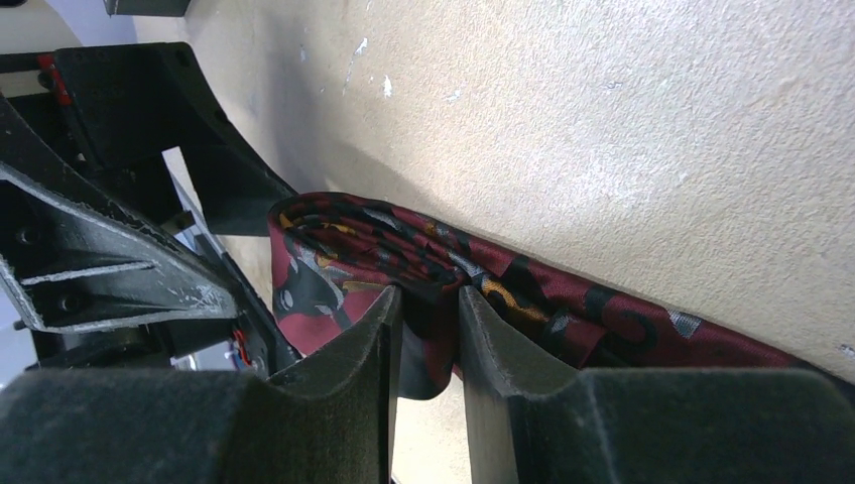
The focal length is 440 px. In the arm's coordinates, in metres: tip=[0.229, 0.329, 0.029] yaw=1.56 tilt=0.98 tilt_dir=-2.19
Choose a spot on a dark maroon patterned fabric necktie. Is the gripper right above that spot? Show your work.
Dark maroon patterned fabric necktie: pixel (357, 244)
Going straight down, the gripper lands at: (471, 278)
Offset right in the image ≈ -0.034 m
Offset up in the image ≈ 0.010 m
Image right, in the arm's axes = (cos(yaw), sin(yaw)) = (cos(1.56), sin(1.56)) = (0.011, 1.000)
Image up, in the arm's axes = (-sin(yaw), cos(yaw)) = (-1.000, 0.011)
Move = offset right * image right + offset up * image up = -0.034 * (0.011, 1.000) + 0.010 * (-1.000, 0.011) = (-0.010, -0.034) m
Goal = tip + move = (0.229, 0.329) + (-0.010, -0.034) = (0.219, 0.295) m
Distance to move = sqrt((-0.010)^2 + (-0.034)^2) = 0.035 m
Lined up (within 0.02 m)? 0.035 >= 0.02, so no
